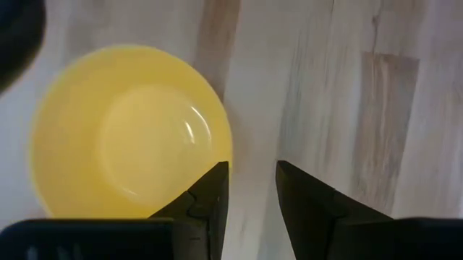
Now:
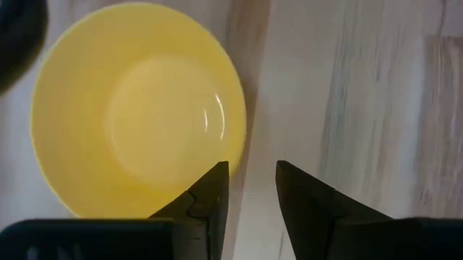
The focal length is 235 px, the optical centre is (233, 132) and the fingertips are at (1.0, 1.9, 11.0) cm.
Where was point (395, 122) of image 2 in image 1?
[338, 121]
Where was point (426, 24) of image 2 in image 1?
[362, 43]
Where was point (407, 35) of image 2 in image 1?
[349, 50]
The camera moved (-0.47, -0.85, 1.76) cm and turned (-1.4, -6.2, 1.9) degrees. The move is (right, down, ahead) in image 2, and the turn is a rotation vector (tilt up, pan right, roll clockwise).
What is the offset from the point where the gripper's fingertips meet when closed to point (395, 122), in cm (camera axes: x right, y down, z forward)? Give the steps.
Same point in image 1: (338, 121)
Lens distortion: small
Without the rotation = (338, 121) rotated by (1.4, 6.2, -1.9) degrees = (370, 110)
Parallax in x = 370 - 395 = -25 px
Pixels from centre = 370 - 233 = 137 px
Depth = (focal length · move right - pixels from centre · move ahead) / parallax = (235 · (-0.47) - 137 · 1.76) / (-25) = (-110.45 - 241.12) / (-25) = -351.57 / (-25) = 14.1 cm
Right of the camera ≈ 9.9 cm
Down from the camera ≈ -0.6 cm
Offset = (right, down, depth) - fingertips = (9.9, -0.6, 14.1) - (1.0, 1.9, 11.0) = (8.9, -2.5, 3.1) cm
Between the fingers? no
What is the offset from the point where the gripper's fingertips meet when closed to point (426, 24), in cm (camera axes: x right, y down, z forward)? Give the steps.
Same point in image 1: (362, 43)
Lens distortion: small
Without the rotation = (362, 43) rotated by (1.4, 6.2, -1.9) degrees = (395, 25)
Parallax in x = 395 - 426 = -31 px
Pixels from centre = 395 - 233 = 162 px
Depth = (focal length · move right - pixels from centre · move ahead) / parallax = (235 · (-0.47) - 162 · 1.76) / (-31) = (-110.45 - 285.12) / (-31) = -395.57 / (-31) = 12.8 cm
Right of the camera ≈ 10.7 cm
Down from the camera ≈ -5.9 cm
Offset = (right, down, depth) - fingertips = (10.7, -5.9, 12.8) - (1.0, 1.9, 11.0) = (9.7, -7.8, 1.8) cm
Between the fingers? no
